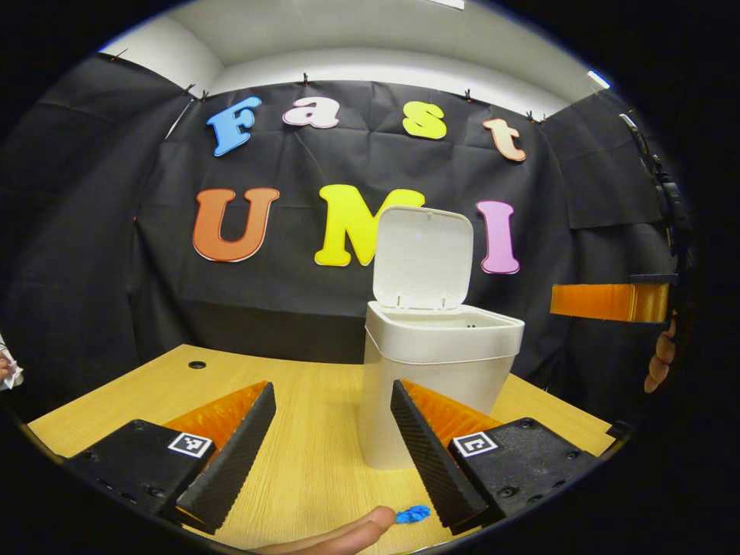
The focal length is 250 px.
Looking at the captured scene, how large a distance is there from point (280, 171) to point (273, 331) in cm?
58.6

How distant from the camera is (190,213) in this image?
614 millimetres

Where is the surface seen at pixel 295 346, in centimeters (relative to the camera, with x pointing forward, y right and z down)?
(69.3, -22.1, 23.8)

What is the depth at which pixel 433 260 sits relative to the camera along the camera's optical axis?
421mm

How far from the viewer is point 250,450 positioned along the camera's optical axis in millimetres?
77

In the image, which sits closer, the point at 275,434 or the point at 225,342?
the point at 275,434

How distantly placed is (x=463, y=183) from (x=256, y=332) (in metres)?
0.903

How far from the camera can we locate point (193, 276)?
623 mm

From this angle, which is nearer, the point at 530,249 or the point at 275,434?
the point at 275,434

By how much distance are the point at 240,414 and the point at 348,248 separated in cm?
67.2

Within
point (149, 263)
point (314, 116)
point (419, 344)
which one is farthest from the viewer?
point (314, 116)

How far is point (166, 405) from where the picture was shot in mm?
293

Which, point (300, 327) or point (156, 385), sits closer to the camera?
point (156, 385)

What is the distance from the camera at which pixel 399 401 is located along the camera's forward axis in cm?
13.0

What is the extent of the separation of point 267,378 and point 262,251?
1.388ft

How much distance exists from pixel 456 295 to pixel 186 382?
0.631 m

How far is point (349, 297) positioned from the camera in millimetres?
726

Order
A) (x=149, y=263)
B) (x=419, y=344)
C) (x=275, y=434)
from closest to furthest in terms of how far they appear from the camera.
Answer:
(x=419, y=344)
(x=275, y=434)
(x=149, y=263)

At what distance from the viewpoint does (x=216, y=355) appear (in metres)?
0.603

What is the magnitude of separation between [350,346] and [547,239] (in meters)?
0.856

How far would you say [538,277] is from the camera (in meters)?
0.769

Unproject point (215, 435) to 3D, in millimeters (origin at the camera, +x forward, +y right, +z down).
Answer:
(67, -61, 75)

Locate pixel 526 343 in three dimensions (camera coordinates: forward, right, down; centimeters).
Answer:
(75.2, 58.8, 26.7)
